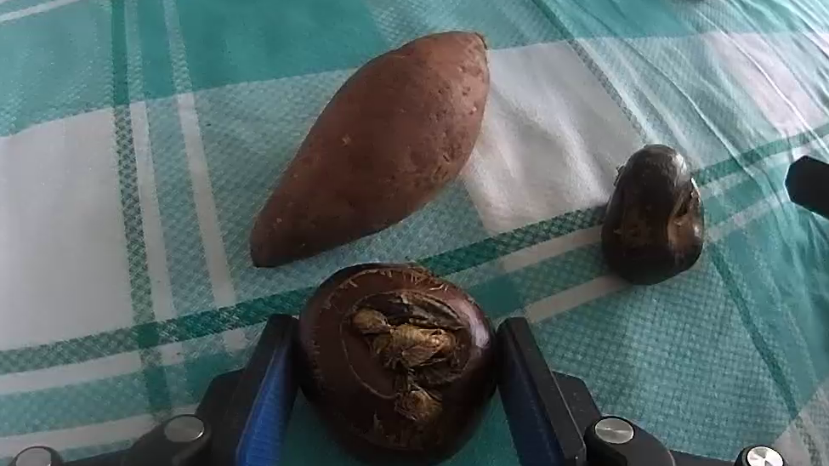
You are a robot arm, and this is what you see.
Q1. Is the sweet potato at <399, 127> small enough across to fit a 2 centimeters opening? True or false?
A1. false

